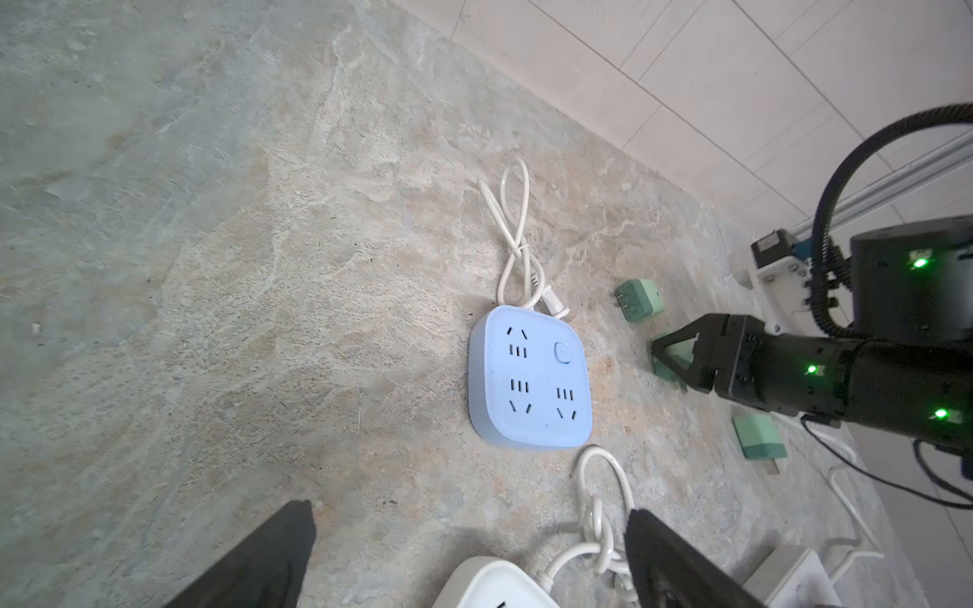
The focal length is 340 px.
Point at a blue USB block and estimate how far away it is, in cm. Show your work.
Pixel: (528, 366)
Endpoints: (530, 310), (530, 448)
Span in the image = 448 - 310 = 138 px
True span: about 9.8 cm
Depth = focal length * true span / span in the image = 340 * 9.8 / 138 = 24.1 cm
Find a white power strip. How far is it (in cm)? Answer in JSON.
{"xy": [488, 583], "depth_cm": 18.4}
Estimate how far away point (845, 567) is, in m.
0.376
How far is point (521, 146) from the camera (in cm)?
42.8
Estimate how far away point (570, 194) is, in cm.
43.8
